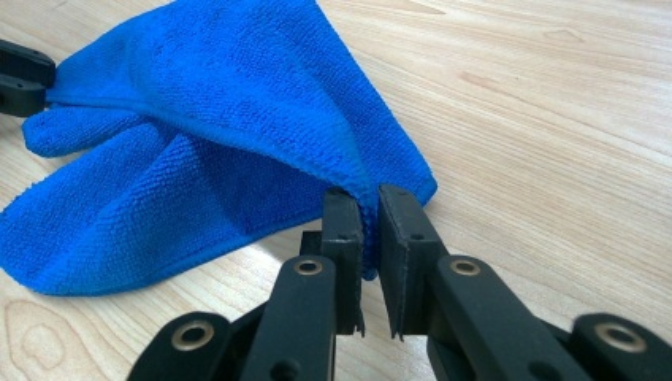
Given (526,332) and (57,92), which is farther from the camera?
(57,92)

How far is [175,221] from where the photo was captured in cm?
14.2

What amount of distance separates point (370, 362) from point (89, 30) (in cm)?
33.0

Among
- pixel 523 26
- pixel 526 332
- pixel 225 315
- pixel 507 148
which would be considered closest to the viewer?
pixel 526 332

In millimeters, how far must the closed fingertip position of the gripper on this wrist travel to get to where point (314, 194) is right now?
47

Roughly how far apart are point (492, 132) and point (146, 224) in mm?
163

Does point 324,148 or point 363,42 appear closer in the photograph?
point 324,148

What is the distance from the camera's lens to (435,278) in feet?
0.231

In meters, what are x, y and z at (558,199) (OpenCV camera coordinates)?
(0.097, 0.004, 0.149)

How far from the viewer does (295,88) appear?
0.124 m

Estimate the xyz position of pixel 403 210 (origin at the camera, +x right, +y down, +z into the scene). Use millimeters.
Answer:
(18, 5, 89)

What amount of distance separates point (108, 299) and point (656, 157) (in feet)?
0.827

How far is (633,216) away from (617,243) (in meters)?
0.015

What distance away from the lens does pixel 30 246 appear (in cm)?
14.5

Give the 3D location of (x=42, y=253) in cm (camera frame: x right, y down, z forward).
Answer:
(-12.6, 2.7, 14.6)

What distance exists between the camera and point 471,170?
0.534ft

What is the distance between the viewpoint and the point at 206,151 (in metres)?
0.141

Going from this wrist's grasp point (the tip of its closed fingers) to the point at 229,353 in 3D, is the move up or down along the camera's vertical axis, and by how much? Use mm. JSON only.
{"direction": "down", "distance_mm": 19}

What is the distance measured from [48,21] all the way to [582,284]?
427 mm

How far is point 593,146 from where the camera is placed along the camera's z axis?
0.161 meters

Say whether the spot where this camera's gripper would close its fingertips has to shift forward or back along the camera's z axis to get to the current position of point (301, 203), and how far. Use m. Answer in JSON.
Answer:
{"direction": "forward", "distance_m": 0.044}

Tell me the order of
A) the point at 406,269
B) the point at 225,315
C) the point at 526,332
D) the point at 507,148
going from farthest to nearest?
the point at 507,148
the point at 225,315
the point at 406,269
the point at 526,332

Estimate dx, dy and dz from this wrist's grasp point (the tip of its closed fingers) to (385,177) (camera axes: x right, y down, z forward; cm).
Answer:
(1.3, -1.2, 3.8)

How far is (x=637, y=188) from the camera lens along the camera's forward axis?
5.80 inches

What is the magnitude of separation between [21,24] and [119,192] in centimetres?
27.0

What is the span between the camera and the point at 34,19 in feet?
1.001

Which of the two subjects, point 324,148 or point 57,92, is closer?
point 324,148
